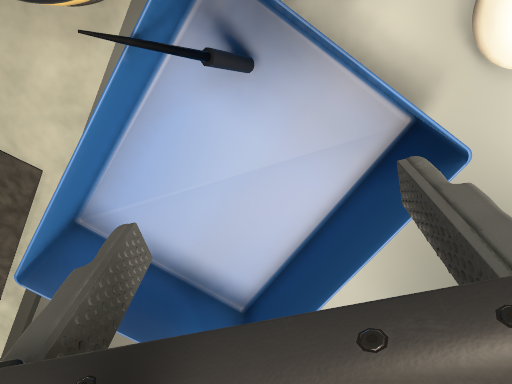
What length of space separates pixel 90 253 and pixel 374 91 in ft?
1.20

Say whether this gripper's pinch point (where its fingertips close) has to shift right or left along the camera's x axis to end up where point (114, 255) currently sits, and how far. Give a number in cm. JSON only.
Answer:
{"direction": "left", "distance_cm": 5.7}

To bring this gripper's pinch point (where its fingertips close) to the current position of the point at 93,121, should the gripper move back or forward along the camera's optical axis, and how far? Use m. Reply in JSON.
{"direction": "forward", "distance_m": 0.128}

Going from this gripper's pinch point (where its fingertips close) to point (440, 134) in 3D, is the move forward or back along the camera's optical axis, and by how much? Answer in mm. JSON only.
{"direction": "forward", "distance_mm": 173}

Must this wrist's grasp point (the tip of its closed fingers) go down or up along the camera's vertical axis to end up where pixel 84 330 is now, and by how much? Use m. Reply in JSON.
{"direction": "down", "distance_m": 0.033}

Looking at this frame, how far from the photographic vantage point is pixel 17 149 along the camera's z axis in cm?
136.3

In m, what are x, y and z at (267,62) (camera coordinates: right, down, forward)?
(0.012, -0.130, 0.370)

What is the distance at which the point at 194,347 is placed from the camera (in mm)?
66

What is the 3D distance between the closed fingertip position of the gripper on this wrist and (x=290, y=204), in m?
0.28

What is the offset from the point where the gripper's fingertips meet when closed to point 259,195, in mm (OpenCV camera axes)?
(0, -5, 278)

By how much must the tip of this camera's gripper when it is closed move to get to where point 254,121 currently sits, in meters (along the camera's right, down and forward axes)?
(-0.005, -0.085, 0.241)

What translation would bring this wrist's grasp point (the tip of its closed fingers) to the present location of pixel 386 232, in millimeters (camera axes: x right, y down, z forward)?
(111, 27, 169)

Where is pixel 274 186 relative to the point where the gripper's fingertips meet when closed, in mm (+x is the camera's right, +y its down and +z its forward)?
(18, -15, 273)

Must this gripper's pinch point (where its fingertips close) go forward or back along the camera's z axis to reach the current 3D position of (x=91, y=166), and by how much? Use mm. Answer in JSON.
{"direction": "forward", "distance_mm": 216}

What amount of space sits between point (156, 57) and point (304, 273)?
0.905ft

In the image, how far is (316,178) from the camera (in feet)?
1.38

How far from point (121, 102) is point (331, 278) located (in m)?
0.26

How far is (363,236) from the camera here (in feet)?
1.16

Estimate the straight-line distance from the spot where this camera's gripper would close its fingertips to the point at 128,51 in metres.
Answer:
0.18

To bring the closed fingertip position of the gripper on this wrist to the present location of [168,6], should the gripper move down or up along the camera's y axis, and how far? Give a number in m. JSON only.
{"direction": "up", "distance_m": 0.155}
